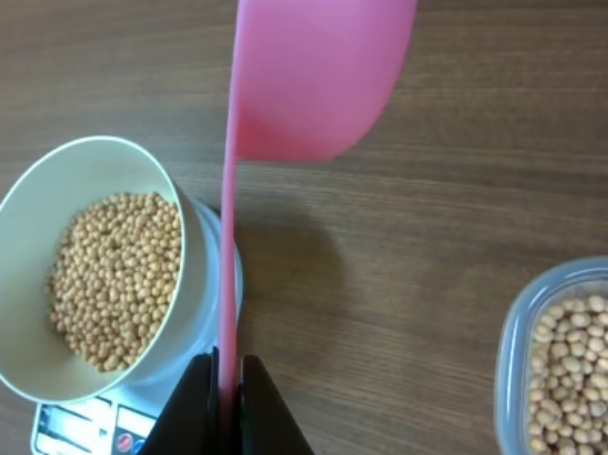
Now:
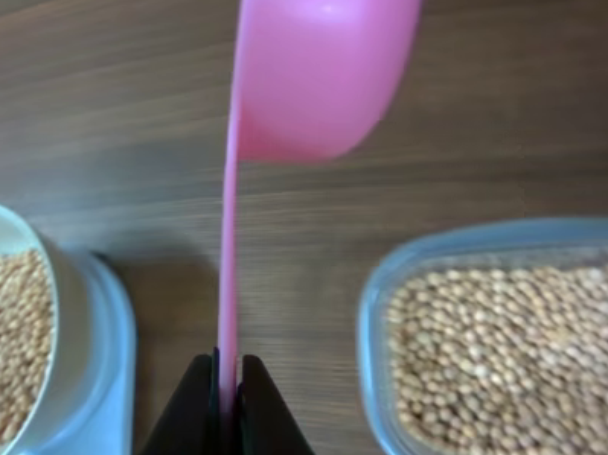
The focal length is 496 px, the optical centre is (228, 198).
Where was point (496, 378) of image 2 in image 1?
out of view
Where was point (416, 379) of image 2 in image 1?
[557, 407]
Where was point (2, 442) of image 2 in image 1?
[103, 370]
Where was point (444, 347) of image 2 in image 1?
[594, 380]
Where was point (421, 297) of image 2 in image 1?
[577, 320]
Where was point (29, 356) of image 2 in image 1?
[140, 296]
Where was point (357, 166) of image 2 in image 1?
[512, 165]
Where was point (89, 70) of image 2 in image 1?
[229, 24]
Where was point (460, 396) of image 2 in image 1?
[606, 437]
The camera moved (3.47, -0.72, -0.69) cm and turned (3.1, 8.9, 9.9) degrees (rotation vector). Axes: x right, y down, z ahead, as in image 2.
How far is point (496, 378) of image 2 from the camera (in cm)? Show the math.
In image 1: out of view, so can't triangulate
Depth by eye ≈ 24.8 cm
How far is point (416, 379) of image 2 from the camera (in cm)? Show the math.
In image 1: (557, 407)
Lens distortion: small
Without the rotation = (557, 407) rotated by (-3.1, -8.9, -9.9) degrees = (491, 369)
Shift in x = 491 − 416 = 75 px
Pixels from centre = 491 − 228 = 263 px
Depth = (focal length × move right − pixels from centre × move ahead) ÷ shift = (496 × 3.47 − 263 × (-0.69)) ÷ 75 = (1721.12 − (-181.47)) ÷ 75 = 1902.59 ÷ 75 = 25.4 cm
